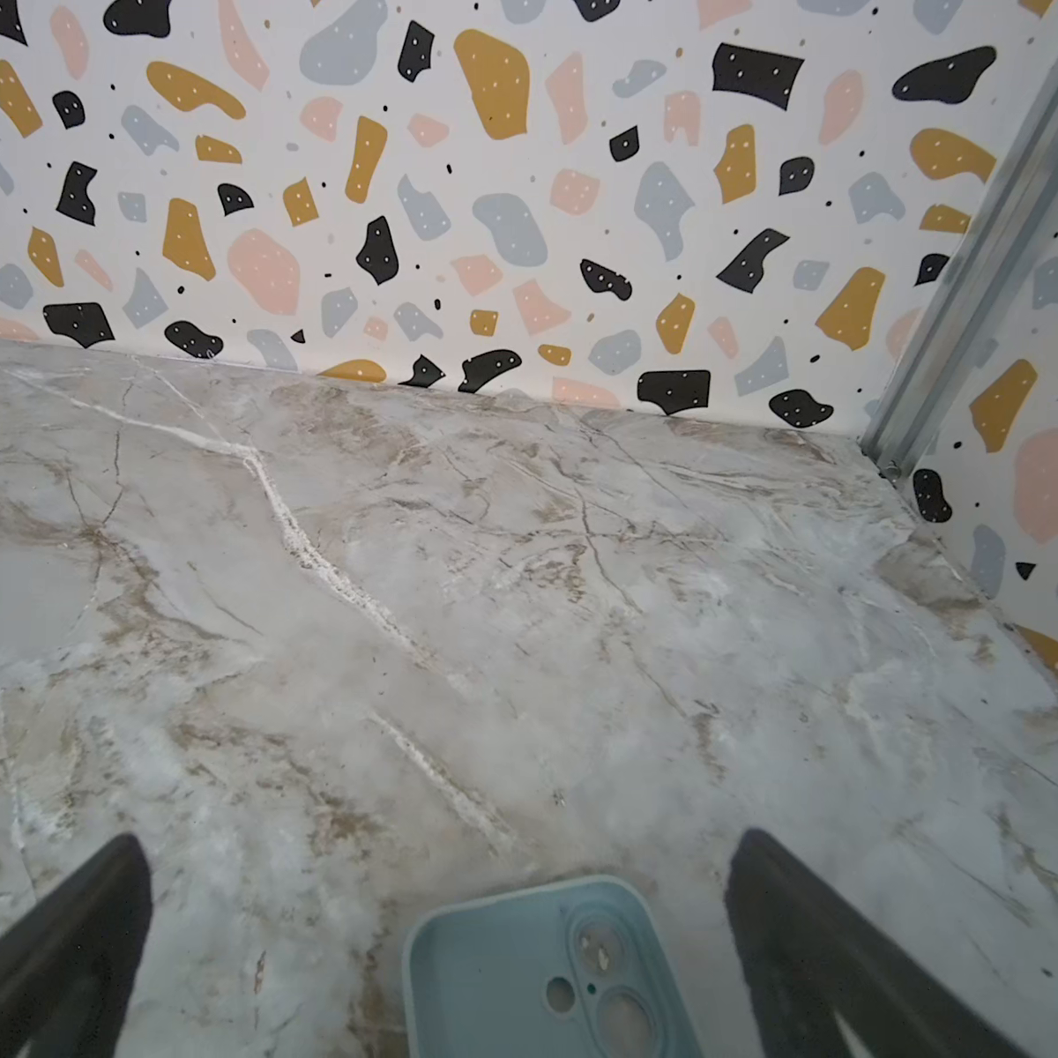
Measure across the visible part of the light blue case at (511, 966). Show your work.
Actual size: about 7.4 cm
Opposite edges: (403, 966), (670, 966)
Size in the image = 670 - 403 = 267 px
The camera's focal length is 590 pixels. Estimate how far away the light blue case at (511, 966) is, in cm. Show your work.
Depth = focal length * actual size / size in the image = 590 * 7.4 / 267 = 16.4 cm
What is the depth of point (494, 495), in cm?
35.4
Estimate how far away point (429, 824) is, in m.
0.20
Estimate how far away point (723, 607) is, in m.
0.29
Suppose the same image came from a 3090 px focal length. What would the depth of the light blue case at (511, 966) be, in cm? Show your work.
Depth = focal length * actual size / size in the image = 3090 * 7.4 / 267 = 85.6 cm
